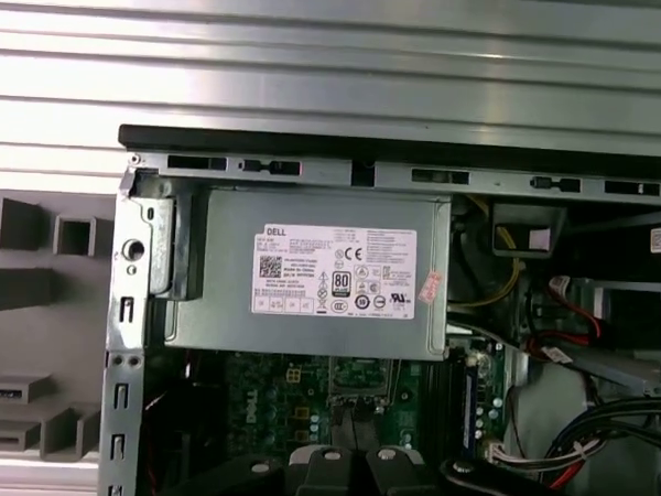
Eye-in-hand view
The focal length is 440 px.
- How far away does the point at column 108, row 459 sit from the point where this was shot? (Unit: inches) Use a full sentence.
- Seen from the camera, the point at column 108, row 459 lies at a depth of 7.3in.
- Depth-wise, which is further back, the point at column 351, row 282 or the point at column 93, row 28? Use a full sentence.
- Comparing the point at column 93, row 28 and the point at column 351, row 282, the more distant object is the point at column 93, row 28.
- What is the distance between the camera and the point at column 271, row 279? (Unit: inches) Tell me briefly.
- The depth of the point at column 271, row 279 is 8.2in.
- Of the two, the point at column 249, row 233 and the point at column 38, row 108, which is closest to the camera? Use a full sentence.
- The point at column 249, row 233 and the point at column 38, row 108 differ in depth, and the closer of them is the point at column 249, row 233.
- What is the depth value of the point at column 374, row 323? (Unit: inches) Use a full sentence.
- In camera coordinates, the point at column 374, row 323 has a depth of 8.2in.
- What is the distance between the point at column 93, row 28 and the point at column 374, row 323, measured point to point? (Unit: inches) Reply in plain English.
- Straight-line distance, the point at column 93, row 28 to the point at column 374, row 323: 14.1in.
